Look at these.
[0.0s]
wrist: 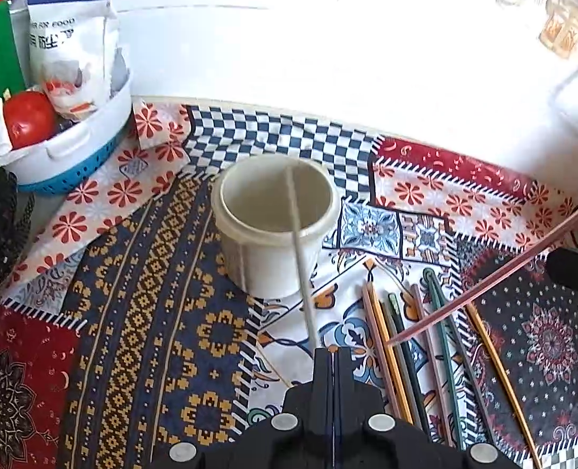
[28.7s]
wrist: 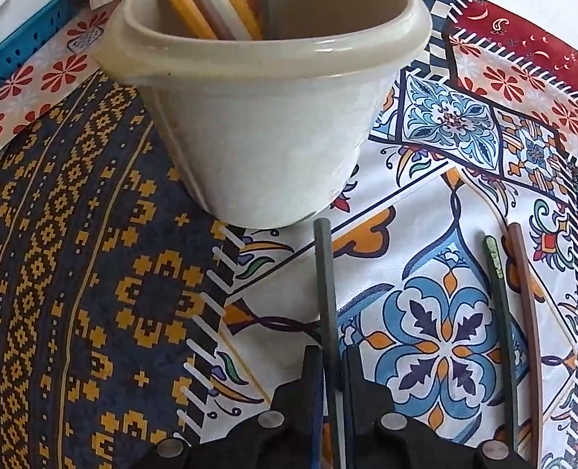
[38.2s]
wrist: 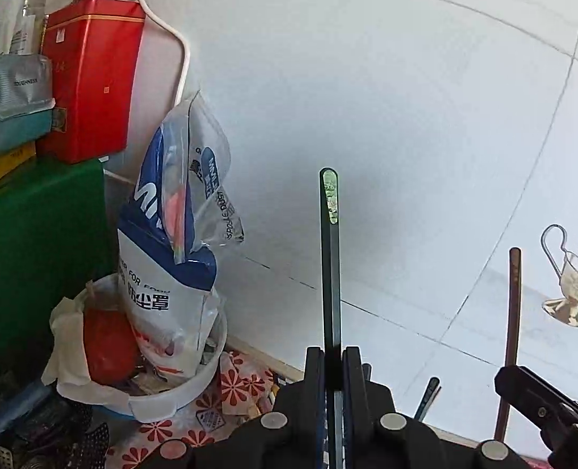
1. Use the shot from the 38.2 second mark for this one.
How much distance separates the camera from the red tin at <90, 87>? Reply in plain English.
The camera is 11.5 inches from the red tin at <90, 87>.
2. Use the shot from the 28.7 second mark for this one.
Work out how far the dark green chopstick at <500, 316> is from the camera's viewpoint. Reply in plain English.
Estimated at 5.1 inches.
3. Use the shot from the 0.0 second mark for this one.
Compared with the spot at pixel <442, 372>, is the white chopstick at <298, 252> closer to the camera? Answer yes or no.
Yes
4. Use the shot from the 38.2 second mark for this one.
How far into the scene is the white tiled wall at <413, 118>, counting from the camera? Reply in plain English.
I'd estimate 9.3 inches.
